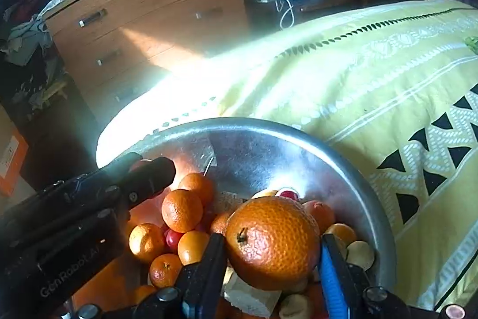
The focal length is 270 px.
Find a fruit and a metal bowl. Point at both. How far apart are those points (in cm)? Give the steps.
Fruit: pixel (271, 235), depth ≈ 10.3 cm
Metal bowl: pixel (248, 155), depth ≈ 28.7 cm
Gap across the image ≈ 5.1 cm
Depth gap = 28.7 - 10.3 = 18.4 cm
Total distance = √(gap across the image² + depth gap²) = √(5.1² + 18.4²) = 19.1 cm
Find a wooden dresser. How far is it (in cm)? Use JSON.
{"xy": [175, 9], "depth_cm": 84.7}
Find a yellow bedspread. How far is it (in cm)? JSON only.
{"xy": [454, 139], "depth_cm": 31.8}
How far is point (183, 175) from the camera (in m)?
0.29
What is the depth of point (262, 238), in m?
0.10
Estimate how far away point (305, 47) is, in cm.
50.6
